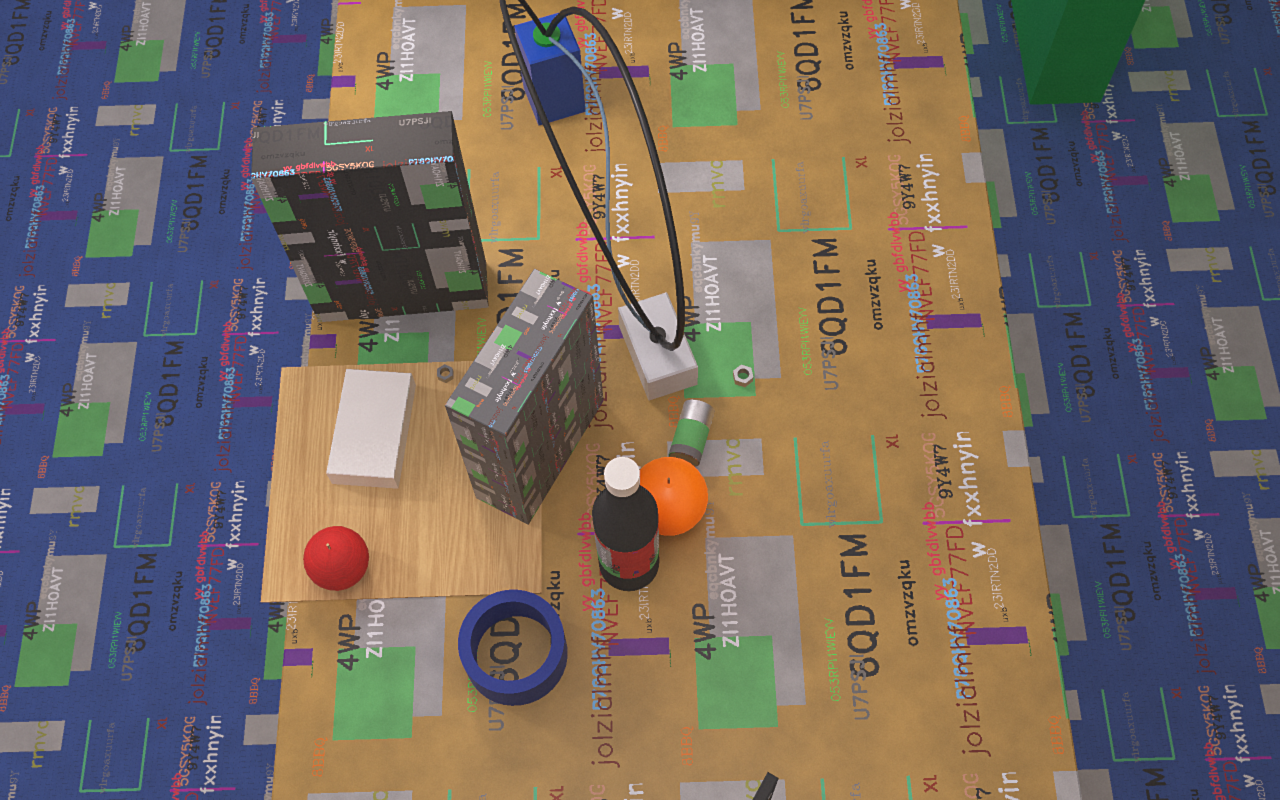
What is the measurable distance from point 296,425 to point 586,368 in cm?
33.0

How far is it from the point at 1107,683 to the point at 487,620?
1251mm

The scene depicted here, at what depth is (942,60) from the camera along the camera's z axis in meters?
1.671

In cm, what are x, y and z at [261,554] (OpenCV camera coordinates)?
(-62.4, 25.5, 234.6)

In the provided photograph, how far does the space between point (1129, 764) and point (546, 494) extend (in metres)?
1.207

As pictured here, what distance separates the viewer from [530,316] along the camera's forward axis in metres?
1.278

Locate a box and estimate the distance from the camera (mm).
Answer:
(373, 214), 1359 mm

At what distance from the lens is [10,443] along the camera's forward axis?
2.442 metres

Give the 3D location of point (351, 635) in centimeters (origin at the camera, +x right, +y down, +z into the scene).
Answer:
(-28.1, 22.9, 138.6)

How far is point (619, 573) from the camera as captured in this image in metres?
1.353

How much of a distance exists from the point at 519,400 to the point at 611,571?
0.705 feet

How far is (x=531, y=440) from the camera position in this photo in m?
1.308

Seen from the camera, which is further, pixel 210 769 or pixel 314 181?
pixel 210 769

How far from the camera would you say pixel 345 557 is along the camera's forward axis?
4.467 ft

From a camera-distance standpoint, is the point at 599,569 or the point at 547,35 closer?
the point at 599,569

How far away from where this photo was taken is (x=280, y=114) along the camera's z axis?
8.953 ft

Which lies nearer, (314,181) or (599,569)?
(314,181)

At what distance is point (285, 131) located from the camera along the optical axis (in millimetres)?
1310
